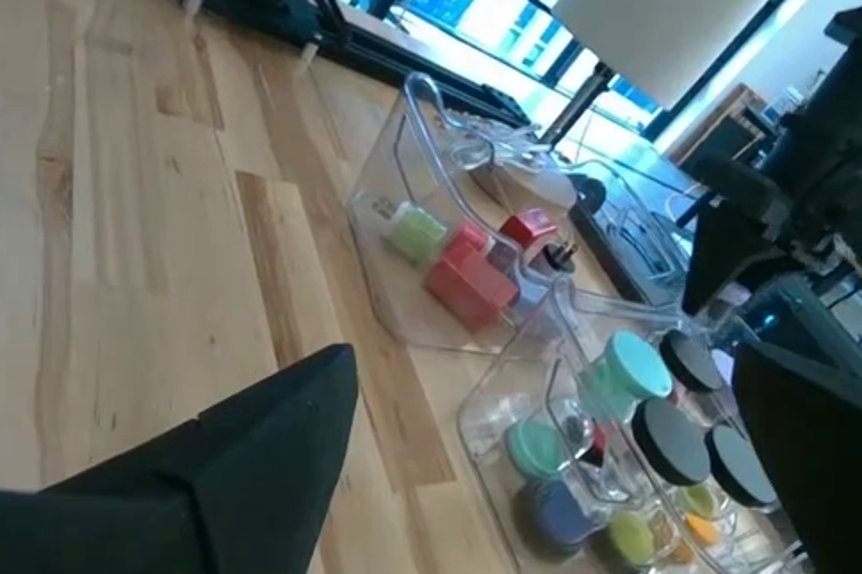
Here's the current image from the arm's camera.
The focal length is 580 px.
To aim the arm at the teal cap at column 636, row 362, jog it 6 cm to the right and 11 cm down.
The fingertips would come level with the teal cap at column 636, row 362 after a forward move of 18 cm.
